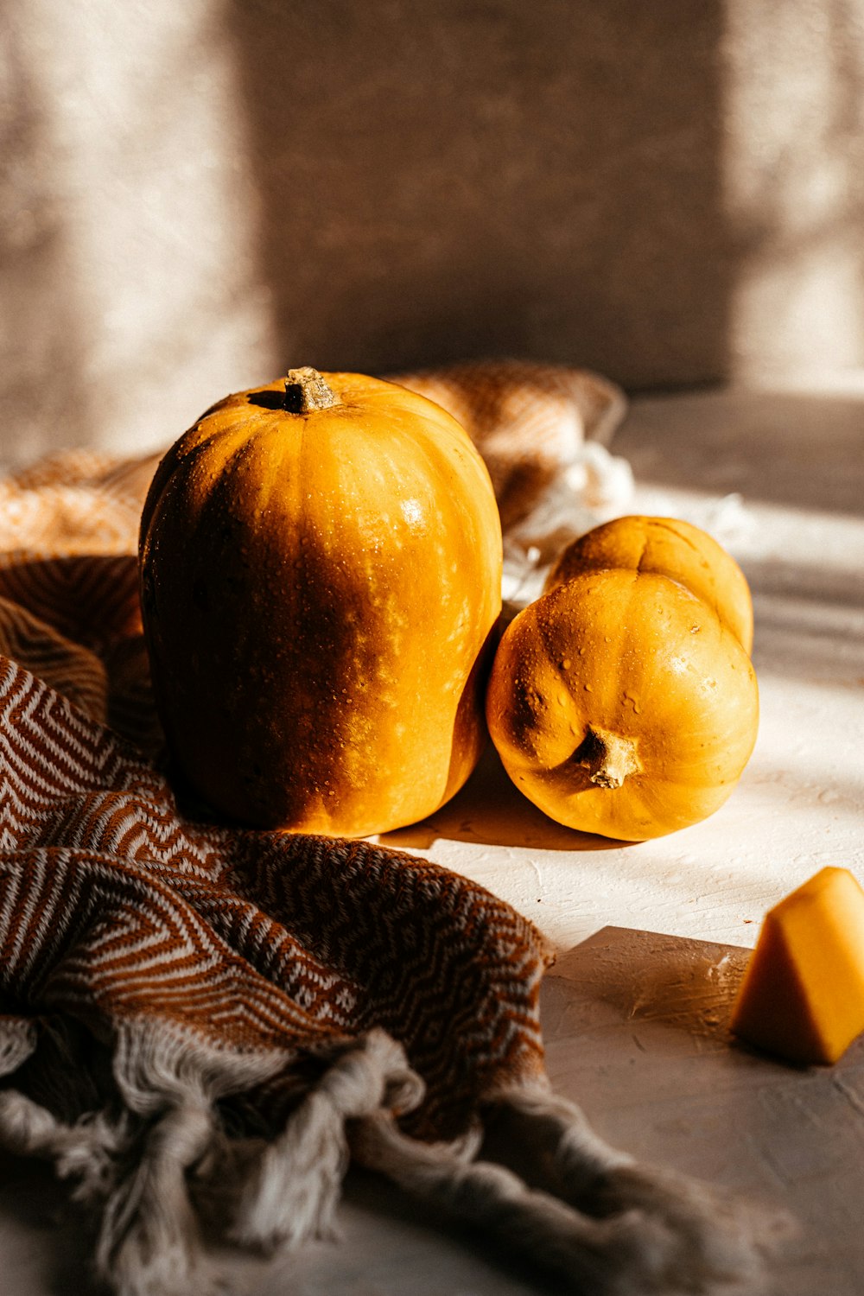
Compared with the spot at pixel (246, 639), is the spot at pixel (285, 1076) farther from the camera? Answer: nope
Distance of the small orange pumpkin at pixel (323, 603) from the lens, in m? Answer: 0.751 m
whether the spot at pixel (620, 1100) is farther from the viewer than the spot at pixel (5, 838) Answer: nope
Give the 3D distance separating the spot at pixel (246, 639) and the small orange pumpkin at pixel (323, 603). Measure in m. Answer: 0.036 m
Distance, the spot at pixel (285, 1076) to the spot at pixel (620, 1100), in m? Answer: 0.122 m
